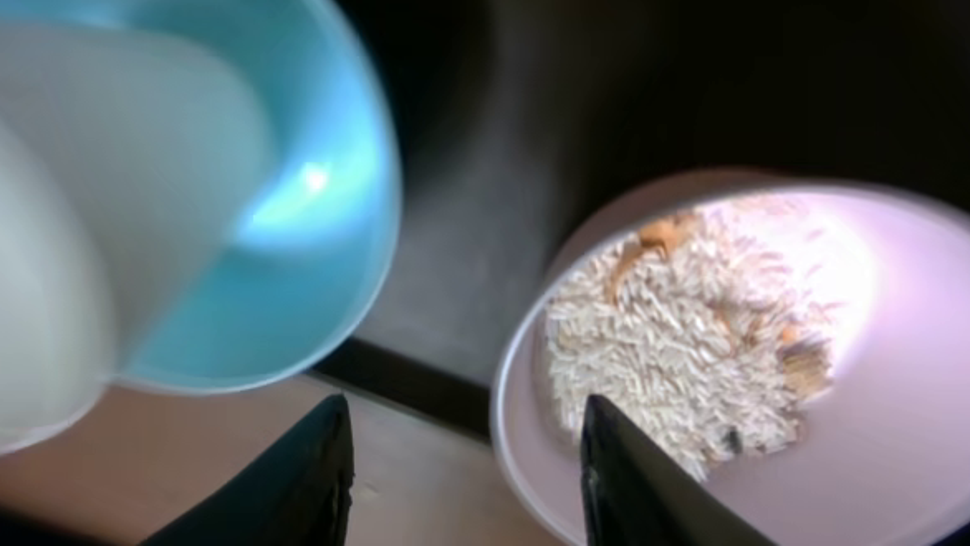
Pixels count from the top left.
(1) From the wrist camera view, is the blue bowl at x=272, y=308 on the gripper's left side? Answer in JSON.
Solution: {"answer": true}
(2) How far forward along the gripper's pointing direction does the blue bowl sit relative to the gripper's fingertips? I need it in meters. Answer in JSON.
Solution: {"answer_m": 0.066}
